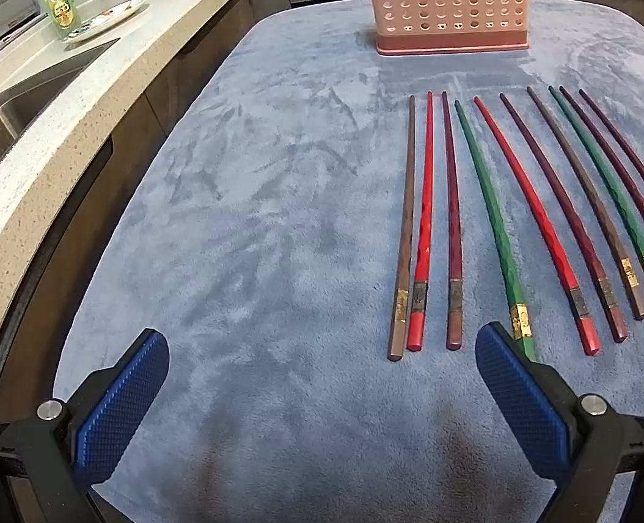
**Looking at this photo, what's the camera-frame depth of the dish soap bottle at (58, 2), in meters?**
Its depth is about 0.586 meters.

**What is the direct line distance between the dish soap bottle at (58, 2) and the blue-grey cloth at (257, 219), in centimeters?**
About 90.7 centimeters, straight-line.

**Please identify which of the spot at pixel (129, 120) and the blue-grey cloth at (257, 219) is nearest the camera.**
Looks like the blue-grey cloth at (257, 219).

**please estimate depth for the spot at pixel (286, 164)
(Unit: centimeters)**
29.0 centimeters.

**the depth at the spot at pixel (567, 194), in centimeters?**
Close to 21.6 centimeters.

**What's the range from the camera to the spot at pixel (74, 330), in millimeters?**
About 237 millimeters.

